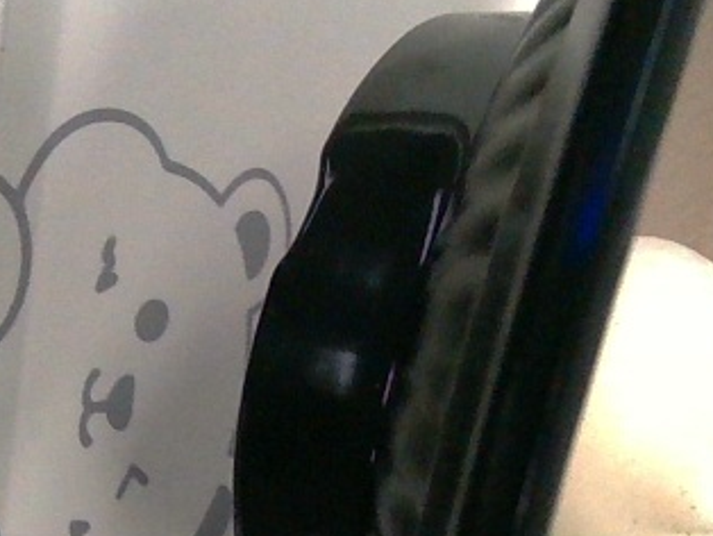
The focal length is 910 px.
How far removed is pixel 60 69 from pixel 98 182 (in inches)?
0.84

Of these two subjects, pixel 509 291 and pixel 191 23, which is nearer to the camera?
pixel 509 291

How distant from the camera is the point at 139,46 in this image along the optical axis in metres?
0.167

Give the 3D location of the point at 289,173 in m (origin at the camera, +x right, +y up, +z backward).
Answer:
(-0.016, 0.022, -0.219)

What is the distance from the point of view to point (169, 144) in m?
0.178

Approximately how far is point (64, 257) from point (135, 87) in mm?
35

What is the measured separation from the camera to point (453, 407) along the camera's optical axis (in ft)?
0.205

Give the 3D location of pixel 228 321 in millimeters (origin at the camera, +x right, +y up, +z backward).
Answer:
(-30, -12, -206)

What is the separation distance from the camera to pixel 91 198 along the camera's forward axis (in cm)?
16.0

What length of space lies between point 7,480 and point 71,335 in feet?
0.092

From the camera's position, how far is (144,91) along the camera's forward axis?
0.170 m

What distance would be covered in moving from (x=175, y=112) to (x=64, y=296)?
0.044m

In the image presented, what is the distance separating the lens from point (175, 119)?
17.9 centimetres

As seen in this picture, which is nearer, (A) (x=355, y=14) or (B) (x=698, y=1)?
(B) (x=698, y=1)

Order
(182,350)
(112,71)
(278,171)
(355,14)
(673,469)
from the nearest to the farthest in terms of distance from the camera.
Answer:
(673,469)
(112,71)
(182,350)
(278,171)
(355,14)

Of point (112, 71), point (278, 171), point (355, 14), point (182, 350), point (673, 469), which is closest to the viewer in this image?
point (673, 469)

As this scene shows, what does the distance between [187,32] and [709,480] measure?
122 millimetres

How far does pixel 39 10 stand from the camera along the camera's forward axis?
145 mm

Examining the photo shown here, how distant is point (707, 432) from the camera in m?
0.131

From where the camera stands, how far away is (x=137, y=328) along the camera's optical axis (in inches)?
6.95

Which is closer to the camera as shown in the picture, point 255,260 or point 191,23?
point 191,23

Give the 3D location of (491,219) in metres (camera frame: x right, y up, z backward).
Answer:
(0.010, 0.004, -0.072)

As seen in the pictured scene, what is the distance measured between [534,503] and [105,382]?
0.419 ft
